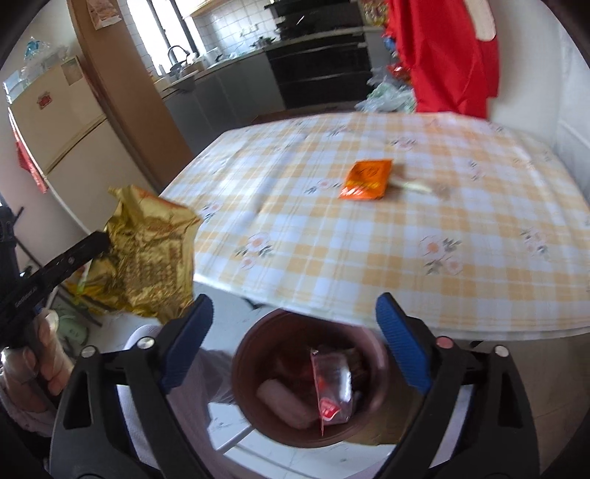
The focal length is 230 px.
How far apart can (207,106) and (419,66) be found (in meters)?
1.583

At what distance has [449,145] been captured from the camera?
393mm

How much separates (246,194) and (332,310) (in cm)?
30.3

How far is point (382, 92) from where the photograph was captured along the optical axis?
41.83 inches

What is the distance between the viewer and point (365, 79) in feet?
5.023

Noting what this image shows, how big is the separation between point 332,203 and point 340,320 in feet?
0.642

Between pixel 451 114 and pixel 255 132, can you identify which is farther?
pixel 255 132

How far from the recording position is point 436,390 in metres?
0.046

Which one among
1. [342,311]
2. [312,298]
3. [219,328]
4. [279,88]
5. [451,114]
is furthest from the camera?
[279,88]

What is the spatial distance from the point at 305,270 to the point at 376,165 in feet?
0.757

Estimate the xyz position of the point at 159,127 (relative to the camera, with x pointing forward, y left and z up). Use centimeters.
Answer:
(105.3, 80.3, 64.0)

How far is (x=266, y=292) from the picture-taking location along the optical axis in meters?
0.298

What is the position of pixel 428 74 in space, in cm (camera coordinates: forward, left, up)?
(40.6, -35.0, 42.6)

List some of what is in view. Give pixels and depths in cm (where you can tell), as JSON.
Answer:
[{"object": "brown round bin", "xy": [375, 367], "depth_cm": 31.1}, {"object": "orange sachet", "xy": [366, 179], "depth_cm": 36.4}, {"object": "clear-and-red plastic package", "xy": [331, 387]}, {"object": "gold foil wrapper", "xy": [148, 258], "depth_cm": 16.9}, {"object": "fridge", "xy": [55, 128]}, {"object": "thin white strip", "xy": [413, 188], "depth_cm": 33.9}]

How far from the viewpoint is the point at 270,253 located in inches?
13.38

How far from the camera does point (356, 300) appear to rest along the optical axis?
25.6cm

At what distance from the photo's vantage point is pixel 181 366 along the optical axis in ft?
0.235

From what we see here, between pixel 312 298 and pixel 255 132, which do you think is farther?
pixel 255 132
